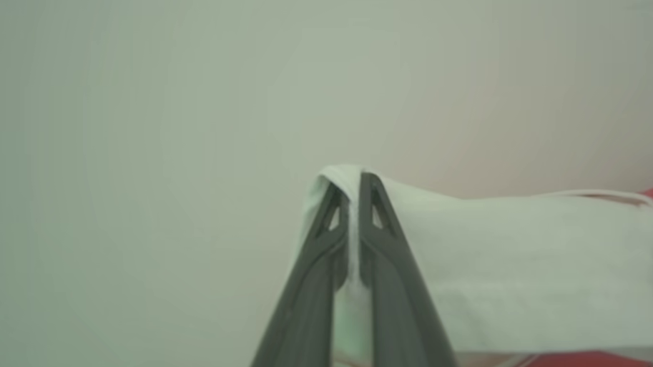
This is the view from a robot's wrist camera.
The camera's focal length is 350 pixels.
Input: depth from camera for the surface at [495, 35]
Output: About 280 mm from the camera.
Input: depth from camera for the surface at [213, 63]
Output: About 252 mm from the camera.
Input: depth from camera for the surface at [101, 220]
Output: About 229 mm from the camera.
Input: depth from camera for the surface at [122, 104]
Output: About 242 mm from the camera.
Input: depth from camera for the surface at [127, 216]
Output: About 233 mm from the camera.
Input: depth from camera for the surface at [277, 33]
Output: About 255 mm from the camera.
